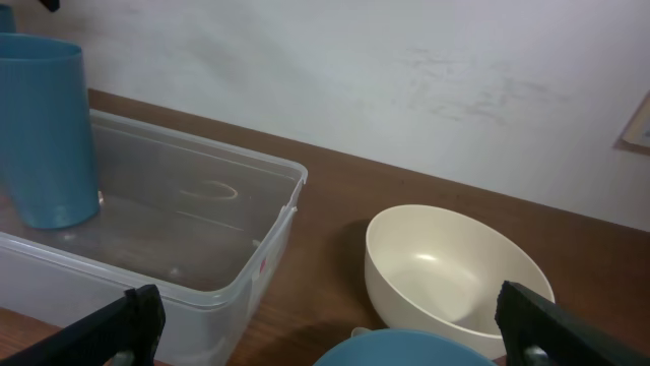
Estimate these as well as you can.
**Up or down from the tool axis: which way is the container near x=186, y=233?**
It's down.

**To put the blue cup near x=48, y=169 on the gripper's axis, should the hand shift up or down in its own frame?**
It's down.

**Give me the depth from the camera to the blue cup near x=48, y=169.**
About 0.294 meters from the camera.

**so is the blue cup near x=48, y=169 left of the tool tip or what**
yes

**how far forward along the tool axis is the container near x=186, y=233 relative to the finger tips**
0.235 meters or so.

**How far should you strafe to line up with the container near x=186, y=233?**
0.152 meters left, roughly.

